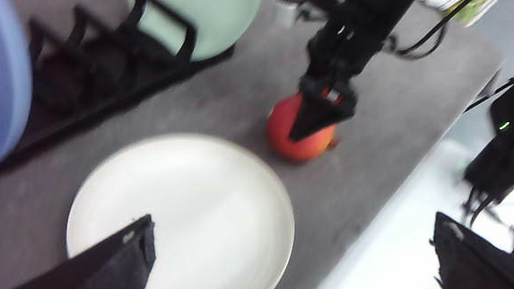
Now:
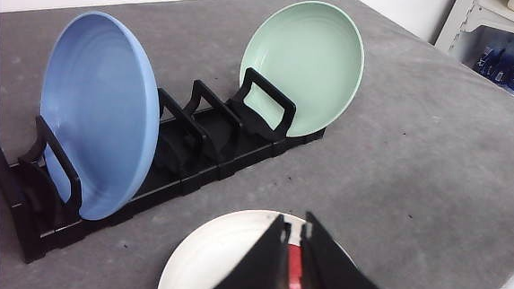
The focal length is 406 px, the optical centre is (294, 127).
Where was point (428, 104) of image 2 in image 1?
hidden
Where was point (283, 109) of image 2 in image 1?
[184, 31]
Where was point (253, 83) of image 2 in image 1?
[146, 4]
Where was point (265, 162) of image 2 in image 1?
[172, 89]
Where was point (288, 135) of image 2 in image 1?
[193, 58]
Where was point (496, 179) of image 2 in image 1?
[402, 79]
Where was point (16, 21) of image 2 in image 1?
out of view
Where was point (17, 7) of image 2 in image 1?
out of view
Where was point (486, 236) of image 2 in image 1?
[394, 133]
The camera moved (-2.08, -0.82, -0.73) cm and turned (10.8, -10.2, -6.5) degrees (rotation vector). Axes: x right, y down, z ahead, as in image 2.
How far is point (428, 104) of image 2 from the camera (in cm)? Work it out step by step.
In image 1: hidden, so can't triangulate
Depth by eye ≈ 79.2 cm
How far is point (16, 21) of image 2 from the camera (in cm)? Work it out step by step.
In image 1: out of view, so can't triangulate
Depth by eye ≈ 67.5 cm
